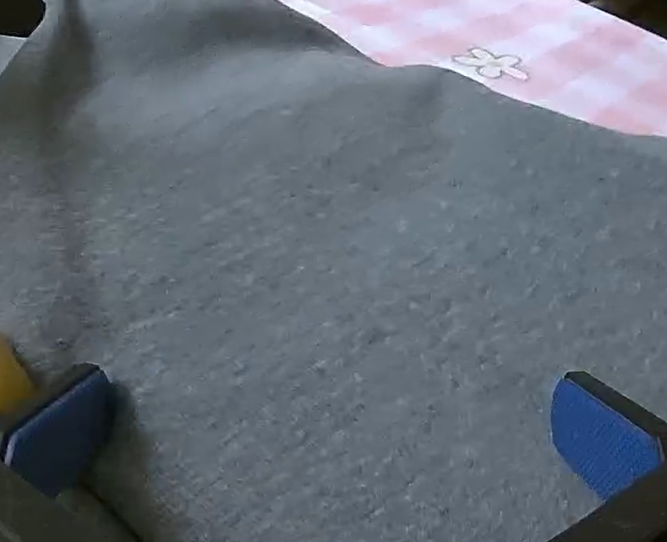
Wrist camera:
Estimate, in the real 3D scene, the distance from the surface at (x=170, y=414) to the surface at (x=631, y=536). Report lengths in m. The distance of the surface at (x=170, y=414) from the surface at (x=631, y=536) is about 0.105 meters.
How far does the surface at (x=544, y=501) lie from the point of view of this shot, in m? Looking through the camera, the surface at (x=544, y=501) is about 0.135 meters away.
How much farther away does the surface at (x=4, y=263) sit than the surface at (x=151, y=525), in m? Relative to the surface at (x=151, y=525), the surface at (x=4, y=263) is further back by 0.045 meters.
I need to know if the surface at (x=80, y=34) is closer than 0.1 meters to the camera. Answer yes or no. no
